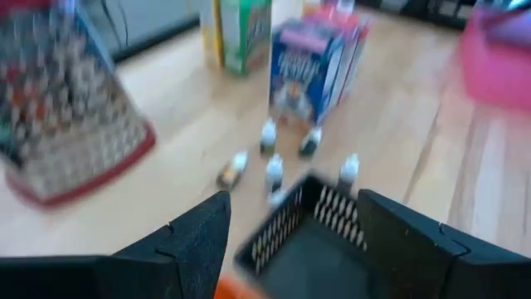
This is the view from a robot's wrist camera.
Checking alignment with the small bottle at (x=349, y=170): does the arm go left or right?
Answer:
Right
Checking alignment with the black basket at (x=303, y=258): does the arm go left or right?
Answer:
Right
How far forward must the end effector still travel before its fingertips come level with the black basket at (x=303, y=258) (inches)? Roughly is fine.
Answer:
4in
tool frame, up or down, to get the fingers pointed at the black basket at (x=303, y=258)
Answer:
Down
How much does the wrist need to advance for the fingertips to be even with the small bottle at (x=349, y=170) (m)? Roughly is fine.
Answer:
0.17m
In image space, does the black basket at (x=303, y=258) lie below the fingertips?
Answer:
Yes
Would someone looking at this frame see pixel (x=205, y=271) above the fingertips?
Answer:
No
